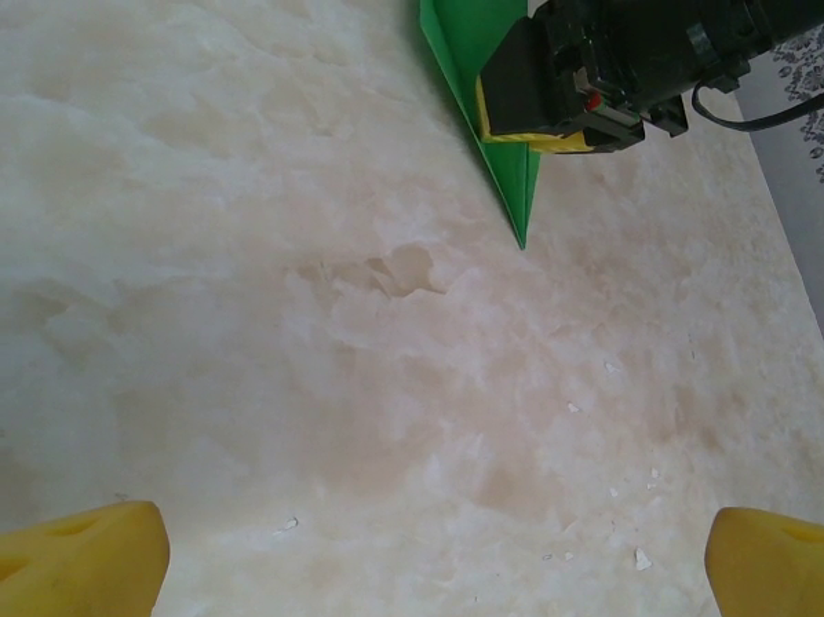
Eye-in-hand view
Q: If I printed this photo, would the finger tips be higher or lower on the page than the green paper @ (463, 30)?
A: Lower
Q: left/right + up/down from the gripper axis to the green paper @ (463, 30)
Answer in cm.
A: Right by 1.6 centimeters, up by 9.4 centimeters
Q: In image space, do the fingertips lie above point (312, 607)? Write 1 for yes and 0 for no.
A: 1
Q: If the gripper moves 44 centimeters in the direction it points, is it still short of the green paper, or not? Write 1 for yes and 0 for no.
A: 0
